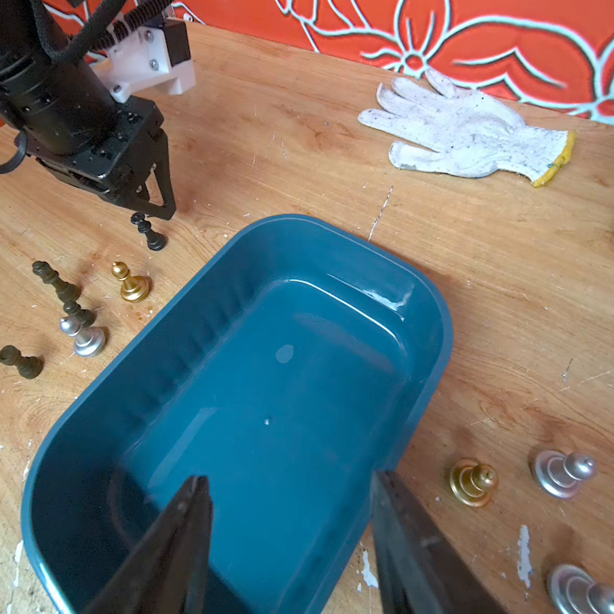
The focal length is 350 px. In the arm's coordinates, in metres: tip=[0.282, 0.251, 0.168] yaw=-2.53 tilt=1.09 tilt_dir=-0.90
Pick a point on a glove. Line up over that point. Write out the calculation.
Glove: pixel (478, 139)
Going straight down, the gripper lands at: (317, 531)
Gap right in the image ~ 0.181 m
Gap up in the image ~ 0.325 m
Image right, in the arm's axes = (cos(yaw), sin(yaw)) = (cos(-2.53), sin(-2.53)) = (-0.819, -0.574)
Image up, in the arm's axes = (-sin(yaw), cos(yaw)) = (0.574, -0.819)
Move = gap right * image right + gap up * image up = 0.181 * (-0.819, -0.574) + 0.325 * (0.574, -0.819) = (0.038, -0.370) m
Goal = tip + move = (0.282, 0.251) + (0.038, -0.370) = (0.320, -0.119) m
Length of the move = sqrt(0.038**2 + (-0.370)**2) = 0.372 m
Lined up before the move (within 0.02 m)? 0.372 >= 0.02, so no
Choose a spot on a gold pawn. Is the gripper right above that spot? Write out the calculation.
Gold pawn: pixel (134, 290)
Going straight down, the gripper lands at: (317, 531)
Gap right in the image ~ -0.161 m
Gap up in the image ~ 0.173 m
Image right, in the arm's axes = (cos(yaw), sin(yaw)) = (cos(-2.53), sin(-2.53)) = (-0.819, -0.574)
Image up, in the arm's axes = (-sin(yaw), cos(yaw)) = (0.574, -0.819)
Move = gap right * image right + gap up * image up = -0.161 * (-0.819, -0.574) + 0.173 * (0.574, -0.819) = (0.231, -0.049) m
Goal = tip + move = (0.282, 0.251) + (0.231, -0.049) = (0.513, 0.202) m
Length of the move = sqrt(0.231**2 + (-0.049)**2) = 0.236 m
Lined up (within 0.02 m)? 0.236 >= 0.02, so no
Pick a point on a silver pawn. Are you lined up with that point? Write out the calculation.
Silver pawn: pixel (89, 336)
Going straight down, the gripper lands at: (317, 531)
Gap right in the image ~ -0.189 m
Gap up in the image ~ 0.129 m
Image right, in the arm's axes = (cos(yaw), sin(yaw)) = (cos(-2.53), sin(-2.53)) = (-0.819, -0.574)
Image up, in the arm's axes = (-sin(yaw), cos(yaw)) = (0.574, -0.819)
Move = gap right * image right + gap up * image up = -0.189 * (-0.819, -0.574) + 0.129 * (0.574, -0.819) = (0.229, 0.003) m
Goal = tip + move = (0.282, 0.251) + (0.229, 0.003) = (0.511, 0.254) m
Length of the move = sqrt(0.229**2 + 0.003**2) = 0.229 m
Lined up (within 0.02 m)? 0.229 >= 0.02, so no
